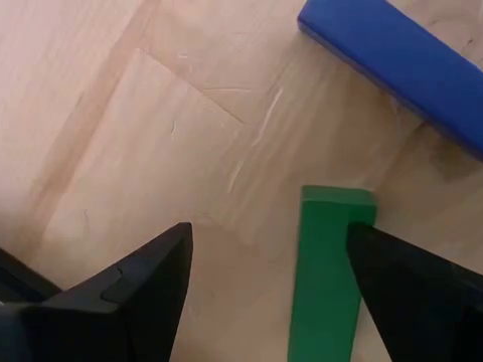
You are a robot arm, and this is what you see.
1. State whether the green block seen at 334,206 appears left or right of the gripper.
right
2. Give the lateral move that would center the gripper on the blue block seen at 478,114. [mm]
right by 49
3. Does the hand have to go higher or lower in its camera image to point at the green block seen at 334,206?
up
